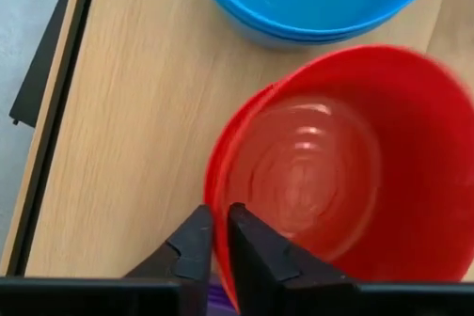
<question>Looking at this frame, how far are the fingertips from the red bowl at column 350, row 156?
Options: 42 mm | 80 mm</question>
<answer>80 mm</answer>
